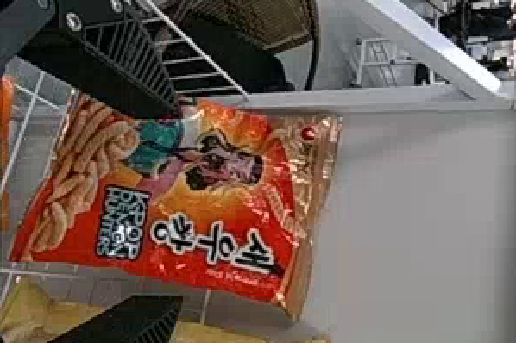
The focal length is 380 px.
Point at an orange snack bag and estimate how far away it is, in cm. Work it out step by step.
Pixel: (178, 200)
Edge pixels: (52, 163), (315, 218)
Size in the image = sqrt((315 - 52)^2 + (218 - 163)^2) = 269 px
Real size: about 20.2 cm
Distance = focal length * real size / size in the image = 380 * 20.2 / 269 = 28.5 cm
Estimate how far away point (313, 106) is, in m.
0.320
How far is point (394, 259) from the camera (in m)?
0.286
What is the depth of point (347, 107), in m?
0.313
